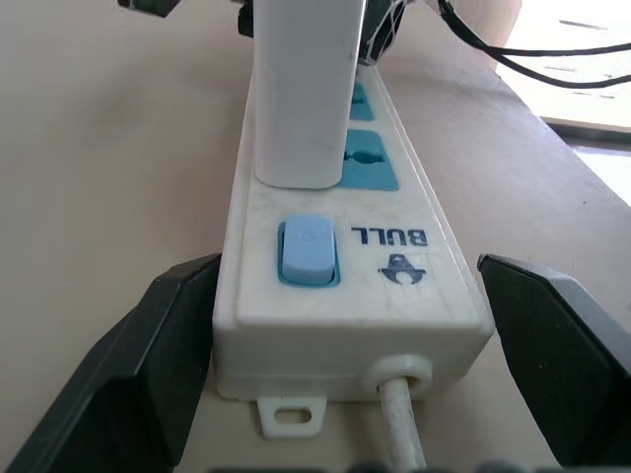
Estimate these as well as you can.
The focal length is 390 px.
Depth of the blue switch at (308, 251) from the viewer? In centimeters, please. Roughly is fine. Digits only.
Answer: 8
